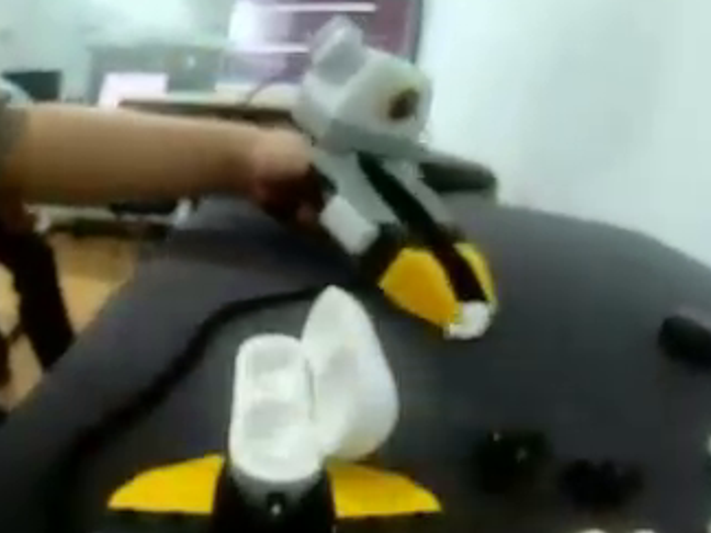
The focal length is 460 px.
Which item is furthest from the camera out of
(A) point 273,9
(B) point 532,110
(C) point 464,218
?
(B) point 532,110

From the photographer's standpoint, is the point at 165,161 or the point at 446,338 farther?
the point at 165,161

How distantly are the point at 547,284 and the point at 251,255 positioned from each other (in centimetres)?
22.6

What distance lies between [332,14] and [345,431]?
76.8 cm

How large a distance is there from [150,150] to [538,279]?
30.5 centimetres

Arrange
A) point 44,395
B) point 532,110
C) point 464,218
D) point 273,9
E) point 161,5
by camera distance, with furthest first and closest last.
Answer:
point 161,5 > point 532,110 > point 273,9 > point 464,218 > point 44,395

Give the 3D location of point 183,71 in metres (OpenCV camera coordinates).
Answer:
(-0.896, -1.056, 2.219)

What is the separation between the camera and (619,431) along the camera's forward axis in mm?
162

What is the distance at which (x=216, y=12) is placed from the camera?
2.17 metres

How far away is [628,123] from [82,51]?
261.3 cm

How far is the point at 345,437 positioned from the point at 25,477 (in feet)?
0.29

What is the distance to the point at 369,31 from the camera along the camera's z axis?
26.87 inches

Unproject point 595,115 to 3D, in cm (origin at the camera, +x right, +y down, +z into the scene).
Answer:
(52.3, -30.9, 86.1)

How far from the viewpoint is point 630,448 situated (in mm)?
150

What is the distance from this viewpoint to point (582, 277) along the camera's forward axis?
14.93 inches

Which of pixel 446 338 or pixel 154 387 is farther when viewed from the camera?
pixel 446 338

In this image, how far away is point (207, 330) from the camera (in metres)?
0.20

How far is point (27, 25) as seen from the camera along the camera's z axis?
1.96 metres

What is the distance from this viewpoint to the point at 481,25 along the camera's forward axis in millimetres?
1433

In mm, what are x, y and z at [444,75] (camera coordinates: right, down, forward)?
(401, -801, 1848)

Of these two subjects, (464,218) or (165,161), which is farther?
(464,218)

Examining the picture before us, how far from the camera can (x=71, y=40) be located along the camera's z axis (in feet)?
6.74

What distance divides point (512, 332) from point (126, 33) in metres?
2.63
